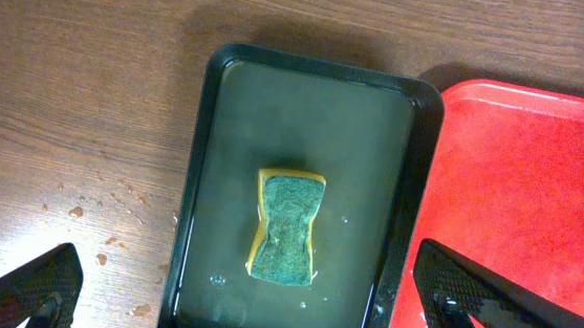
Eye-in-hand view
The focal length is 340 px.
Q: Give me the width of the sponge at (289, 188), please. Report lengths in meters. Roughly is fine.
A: 0.04 m
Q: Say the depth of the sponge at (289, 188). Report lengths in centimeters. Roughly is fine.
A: 28 cm
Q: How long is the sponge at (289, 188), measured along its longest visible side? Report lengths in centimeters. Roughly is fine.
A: 10 cm
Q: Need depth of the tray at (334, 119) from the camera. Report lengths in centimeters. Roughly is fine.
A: 30 cm
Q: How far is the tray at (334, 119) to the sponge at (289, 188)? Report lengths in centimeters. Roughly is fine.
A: 7 cm
